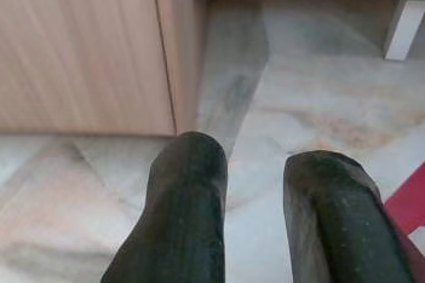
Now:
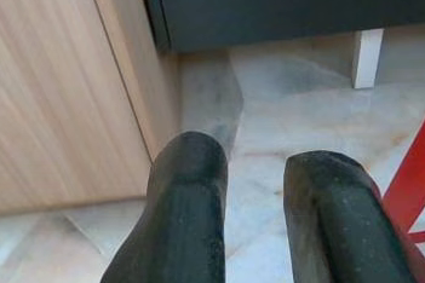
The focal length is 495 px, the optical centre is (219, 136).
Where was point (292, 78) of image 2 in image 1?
[322, 37]
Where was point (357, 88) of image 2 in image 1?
[388, 59]
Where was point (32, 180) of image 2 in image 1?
[46, 103]
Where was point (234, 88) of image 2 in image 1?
[261, 39]
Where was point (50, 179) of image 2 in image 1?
[65, 104]
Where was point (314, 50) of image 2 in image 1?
[349, 12]
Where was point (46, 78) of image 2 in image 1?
out of view
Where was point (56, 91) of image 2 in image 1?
[86, 14]
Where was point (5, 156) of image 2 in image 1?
[23, 74]
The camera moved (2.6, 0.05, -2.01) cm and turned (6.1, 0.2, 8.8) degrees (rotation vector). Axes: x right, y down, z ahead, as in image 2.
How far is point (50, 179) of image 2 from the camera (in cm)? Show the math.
Match in image 1: (65, 104)
Lens distortion: small
Without the rotation = (65, 104) rotated by (-6.1, -0.2, -8.8) degrees = (64, 181)
Shift in x = 64 - 50 = 14 px
Pixels from centre = 64 - 219 = -155 px
Depth = (focal length × move right - pixels from centre × move ahead) / shift = (495 × 2.6 - (-155) × (-2.01)) / 14 = (1287 - 311.55) / 14 = 975.45 / 14 = 69.7 cm
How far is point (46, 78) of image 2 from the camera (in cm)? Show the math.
Match in image 1: out of view, so can't triangulate
Depth ≈ 55.7 cm
